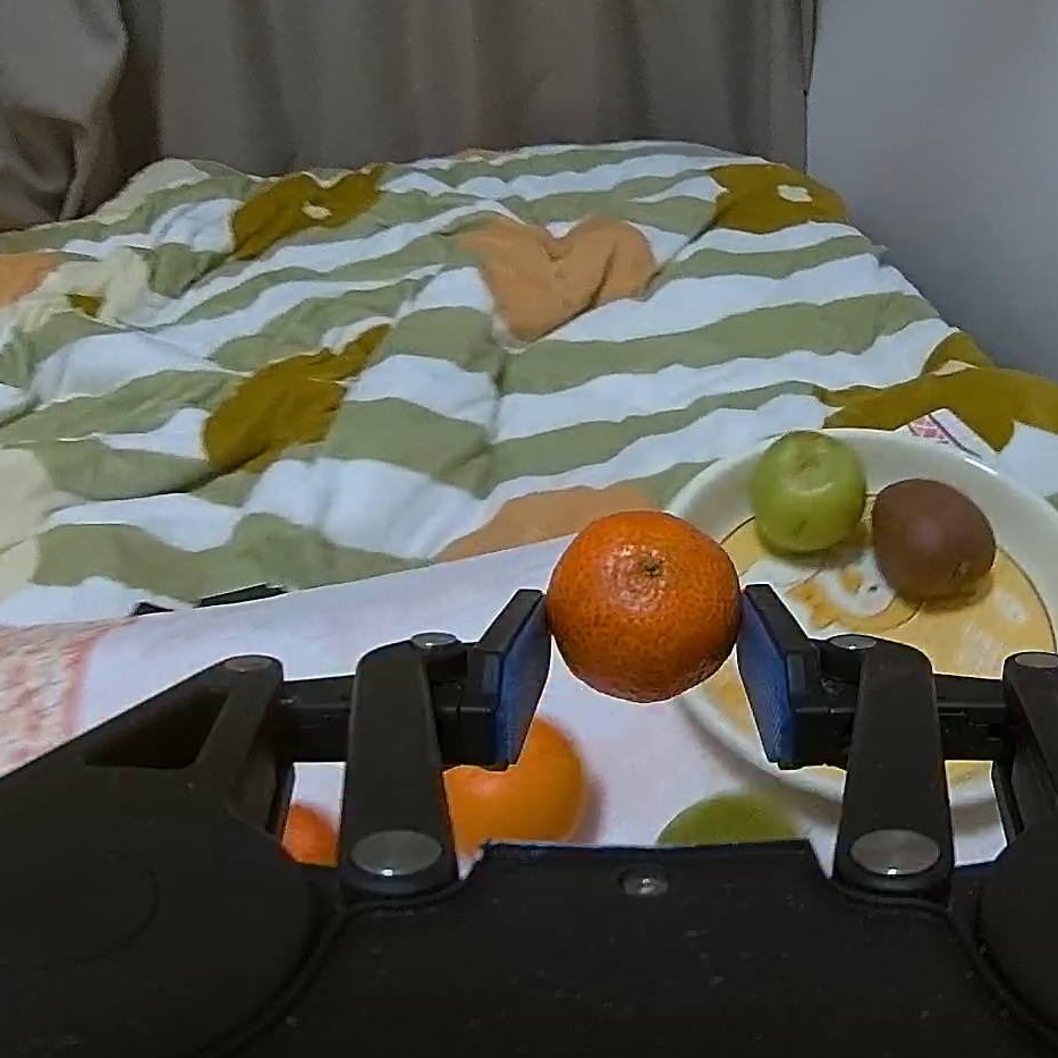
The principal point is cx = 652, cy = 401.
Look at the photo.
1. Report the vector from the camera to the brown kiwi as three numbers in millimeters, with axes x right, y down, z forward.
(122, 51, 341)
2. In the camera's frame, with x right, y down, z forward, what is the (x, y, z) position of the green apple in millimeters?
(69, 33, 356)
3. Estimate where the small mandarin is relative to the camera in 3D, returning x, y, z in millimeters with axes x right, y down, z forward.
(0, 31, 137)
